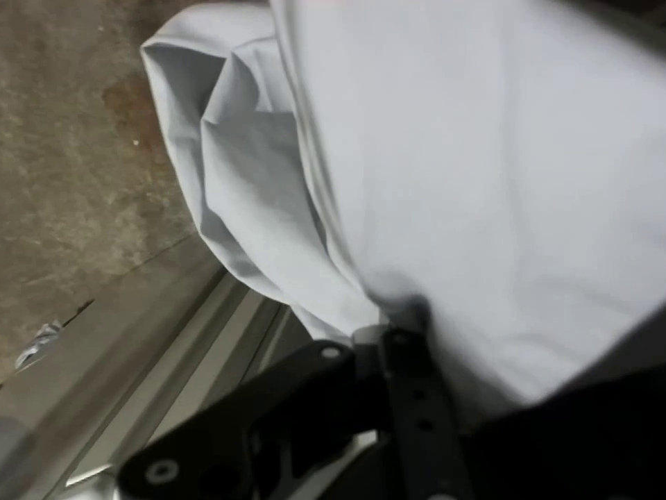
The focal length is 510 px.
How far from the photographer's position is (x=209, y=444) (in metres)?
0.089

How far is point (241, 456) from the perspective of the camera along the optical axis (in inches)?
3.45

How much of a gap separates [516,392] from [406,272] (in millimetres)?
41

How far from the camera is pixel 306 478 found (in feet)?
0.365

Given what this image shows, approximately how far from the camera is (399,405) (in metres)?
0.094

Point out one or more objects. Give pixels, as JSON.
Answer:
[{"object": "floor", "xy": [15, 174]}]

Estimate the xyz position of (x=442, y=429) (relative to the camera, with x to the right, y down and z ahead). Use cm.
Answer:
(1.9, 3.1, 8.7)

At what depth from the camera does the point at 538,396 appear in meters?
0.096

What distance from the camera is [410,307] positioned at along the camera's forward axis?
0.438 ft

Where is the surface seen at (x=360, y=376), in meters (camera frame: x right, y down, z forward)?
(0.006, 0.030, 0.121)

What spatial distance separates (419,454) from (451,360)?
0.044 meters

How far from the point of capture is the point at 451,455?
7.8 centimetres

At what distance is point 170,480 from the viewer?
8.1cm

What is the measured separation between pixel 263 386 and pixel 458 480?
0.046 metres
